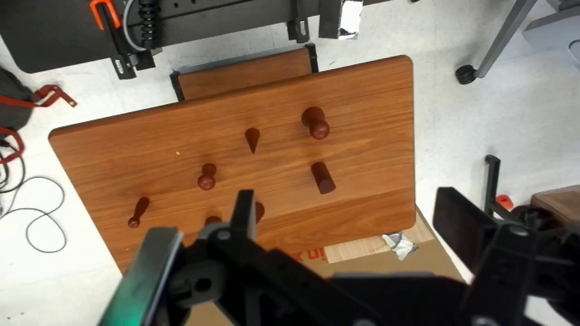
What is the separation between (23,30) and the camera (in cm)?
46.8

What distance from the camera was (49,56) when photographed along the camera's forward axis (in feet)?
1.60

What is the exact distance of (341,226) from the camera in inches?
26.33

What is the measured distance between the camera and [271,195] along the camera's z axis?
24.26 inches

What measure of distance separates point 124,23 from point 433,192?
1443 mm

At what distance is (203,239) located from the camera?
12.1 centimetres

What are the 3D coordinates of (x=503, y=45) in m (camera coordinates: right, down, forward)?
(0.704, -0.391, 1.101)

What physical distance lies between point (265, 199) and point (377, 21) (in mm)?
872

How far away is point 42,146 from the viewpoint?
127.6 cm

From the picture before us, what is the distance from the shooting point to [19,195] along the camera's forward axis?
53.47 inches

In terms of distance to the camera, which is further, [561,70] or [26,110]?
[561,70]

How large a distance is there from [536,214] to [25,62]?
73.86 inches

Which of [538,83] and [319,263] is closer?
[319,263]

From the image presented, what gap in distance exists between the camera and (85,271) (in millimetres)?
1573

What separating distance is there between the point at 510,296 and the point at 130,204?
2.020ft

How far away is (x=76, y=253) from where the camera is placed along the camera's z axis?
4.983 ft

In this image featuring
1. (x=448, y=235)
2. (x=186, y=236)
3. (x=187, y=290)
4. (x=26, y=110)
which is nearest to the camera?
(x=187, y=290)

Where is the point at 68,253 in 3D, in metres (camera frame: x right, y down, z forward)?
(-1.009, 0.407, 1.515)

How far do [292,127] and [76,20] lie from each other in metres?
0.35

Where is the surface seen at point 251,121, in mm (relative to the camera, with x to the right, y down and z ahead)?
(-64, -70, 546)

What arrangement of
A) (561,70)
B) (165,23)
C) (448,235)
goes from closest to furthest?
(448,235)
(165,23)
(561,70)

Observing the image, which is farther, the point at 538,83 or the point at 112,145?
the point at 538,83

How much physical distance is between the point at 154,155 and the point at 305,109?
262 millimetres
